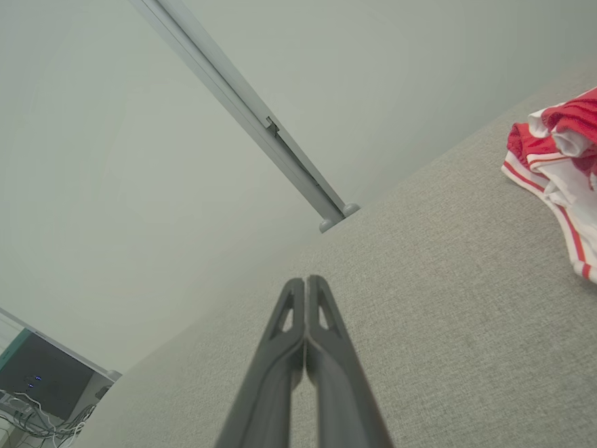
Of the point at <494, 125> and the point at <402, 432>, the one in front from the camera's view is the point at <402, 432>.
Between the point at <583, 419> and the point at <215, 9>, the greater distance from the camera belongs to the point at <215, 9>.
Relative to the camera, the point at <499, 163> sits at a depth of 32.5 centimeters.
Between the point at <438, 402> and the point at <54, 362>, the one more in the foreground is the point at <438, 402>.
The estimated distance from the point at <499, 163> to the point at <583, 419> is 24.3 centimeters.
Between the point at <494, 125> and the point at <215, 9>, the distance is 51.7 centimeters.
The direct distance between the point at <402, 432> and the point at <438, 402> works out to 2.8 centimeters.
